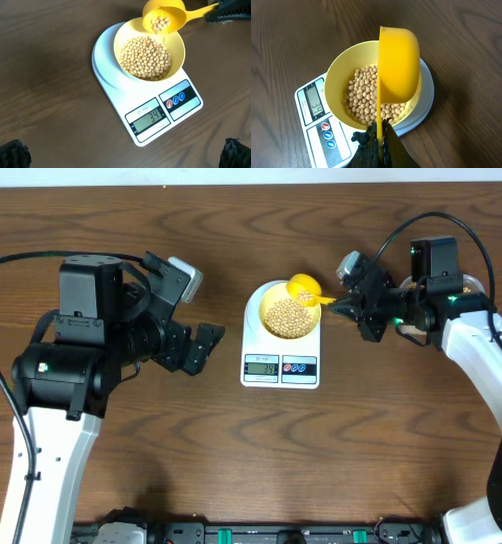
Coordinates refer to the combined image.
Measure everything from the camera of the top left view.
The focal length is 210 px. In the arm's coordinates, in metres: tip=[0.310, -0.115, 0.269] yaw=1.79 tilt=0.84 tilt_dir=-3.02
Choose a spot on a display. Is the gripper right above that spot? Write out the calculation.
Display: at (149, 117)
Spot straight below the gripper: (107, 160)
Offset right in the image ~ 0.070 m
Offset up in the image ~ 0.070 m
Image right, in the arm's axes = (cos(yaw), sin(yaw)) = (cos(1.79), sin(1.79)) = (-0.217, 0.976)
Image up, in the arm's axes = (-sin(yaw), cos(yaw)) = (-0.976, -0.217)
Move = offset right * image right + offset up * image up = 0.070 * (-0.217, 0.976) + 0.070 * (-0.976, -0.217) = (-0.084, 0.053) m
New position = tip + move = (0.310, -0.115) + (-0.084, 0.053) = (0.226, -0.062) m
Length of the move = sqrt((-0.084)**2 + 0.053**2) = 0.099 m
Lined up (within 0.02 m)? 0.099 >= 0.02, so no
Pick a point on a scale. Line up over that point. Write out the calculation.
Scale: at (105, 67)
Spot straight below the gripper: (107, 160)
Offset right in the image ~ -0.011 m
Offset up in the image ~ 0.153 m
Image right, in the arm's axes = (cos(yaw), sin(yaw)) = (cos(1.79), sin(1.79)) = (-0.217, 0.976)
Image up, in the arm's axes = (-sin(yaw), cos(yaw)) = (-0.976, -0.217)
Move = offset right * image right + offset up * image up = -0.011 * (-0.217, 0.976) + 0.153 * (-0.976, -0.217) = (-0.147, -0.044) m
New position = tip + move = (0.310, -0.115) + (-0.147, -0.044) = (0.163, -0.159) m
Length of the move = sqrt((-0.147)**2 + (-0.044)**2) = 0.153 m
Already lined up (within 0.02 m)? 0.153 >= 0.02, so no
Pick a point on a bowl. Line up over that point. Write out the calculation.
Bowl: at (177, 54)
Spot straight below the gripper: (107, 160)
Offset right in the image ~ 0.113 m
Offset up in the image ~ 0.173 m
Image right, in the arm's axes = (cos(yaw), sin(yaw)) = (cos(1.79), sin(1.79)) = (-0.217, 0.976)
Image up, in the arm's axes = (-sin(yaw), cos(yaw)) = (-0.976, -0.217)
Move = offset right * image right + offset up * image up = 0.113 * (-0.217, 0.976) + 0.173 * (-0.976, -0.217) = (-0.193, 0.073) m
New position = tip + move = (0.310, -0.115) + (-0.193, 0.073) = (0.117, -0.042) m
Length of the move = sqrt((-0.193)**2 + 0.073**2) = 0.206 m
Already lined up (within 0.02 m)? 0.206 >= 0.02, so no
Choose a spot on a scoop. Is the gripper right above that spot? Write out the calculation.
Scoop: at (163, 15)
Spot straight below the gripper: (107, 160)
Offset right in the image ~ 0.070 m
Offset up in the image ~ 0.194 m
Image right, in the arm's axes = (cos(yaw), sin(yaw)) = (cos(1.79), sin(1.79)) = (-0.217, 0.976)
Image up, in the arm's axes = (-sin(yaw), cos(yaw)) = (-0.976, -0.217)
Move = offset right * image right + offset up * image up = 0.070 * (-0.217, 0.976) + 0.194 * (-0.976, -0.217) = (-0.205, 0.026) m
New position = tip + move = (0.310, -0.115) + (-0.205, 0.026) = (0.105, -0.089) m
Length of the move = sqrt((-0.205)**2 + 0.026**2) = 0.207 m
Lined up (within 0.02 m)? 0.207 >= 0.02, so no
